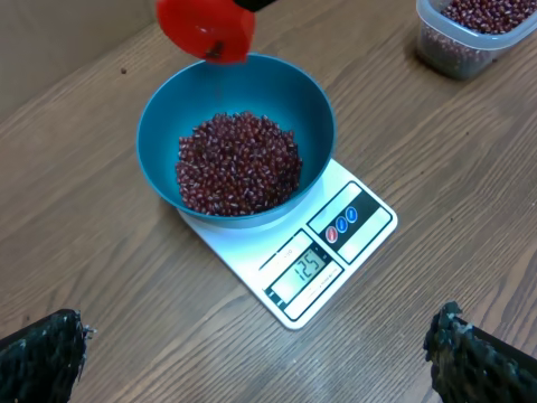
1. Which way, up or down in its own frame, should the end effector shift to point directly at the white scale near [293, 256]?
down
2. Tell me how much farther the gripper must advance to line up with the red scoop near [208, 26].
188 millimeters
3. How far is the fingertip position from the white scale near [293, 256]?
244 millimeters
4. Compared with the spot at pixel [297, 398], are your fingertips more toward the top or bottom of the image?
top
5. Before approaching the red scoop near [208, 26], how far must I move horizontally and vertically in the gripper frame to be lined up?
left: 33 millimeters / up: 72 millimeters
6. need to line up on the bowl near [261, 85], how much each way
right: 0 millimeters / up: 18 millimeters
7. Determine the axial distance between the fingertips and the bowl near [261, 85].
301 millimeters
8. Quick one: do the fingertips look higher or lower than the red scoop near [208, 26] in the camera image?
lower
